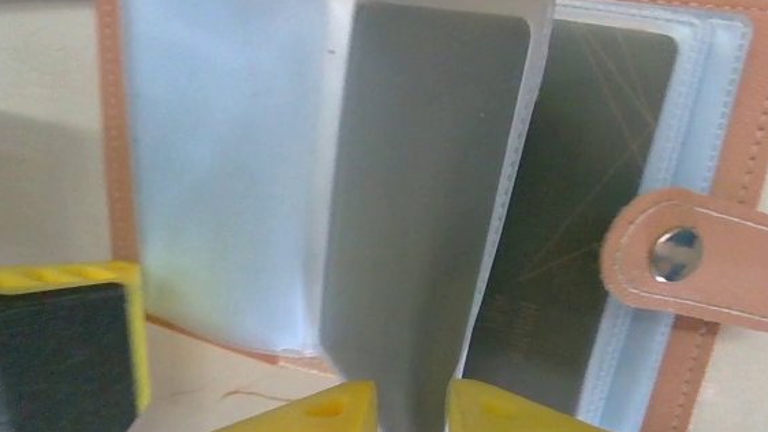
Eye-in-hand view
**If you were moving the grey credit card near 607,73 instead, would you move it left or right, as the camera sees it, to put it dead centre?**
left

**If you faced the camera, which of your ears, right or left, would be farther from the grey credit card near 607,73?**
right

